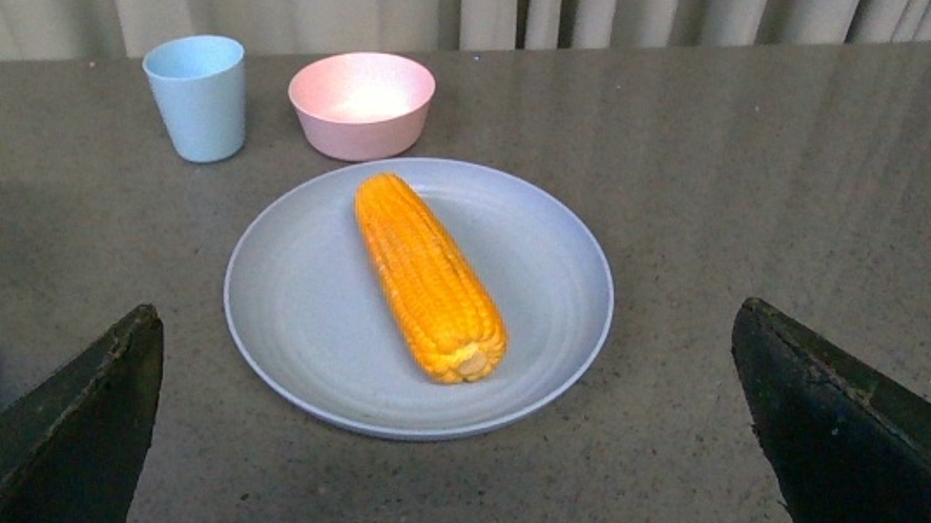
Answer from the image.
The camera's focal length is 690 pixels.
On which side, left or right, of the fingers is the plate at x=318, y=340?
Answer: The side of the gripper that the plate at x=318, y=340 is on is the left.
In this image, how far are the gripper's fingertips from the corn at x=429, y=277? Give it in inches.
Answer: The straight-line distance between the gripper tips and the corn at x=429, y=277 is 10.7 in.
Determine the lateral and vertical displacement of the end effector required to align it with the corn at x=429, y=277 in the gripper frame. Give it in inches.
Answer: To center the corn at x=429, y=277 on the tool axis, the gripper moves 0.5 in right and 6.6 in down.
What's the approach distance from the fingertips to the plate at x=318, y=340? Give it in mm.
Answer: The forward offset of the plate at x=318, y=340 from the gripper's fingertips along the approach axis is 211 mm.
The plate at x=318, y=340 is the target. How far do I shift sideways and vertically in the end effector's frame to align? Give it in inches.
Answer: To line the gripper up with the plate at x=318, y=340 in its own frame, it should move 1.9 in left and 8.3 in down.
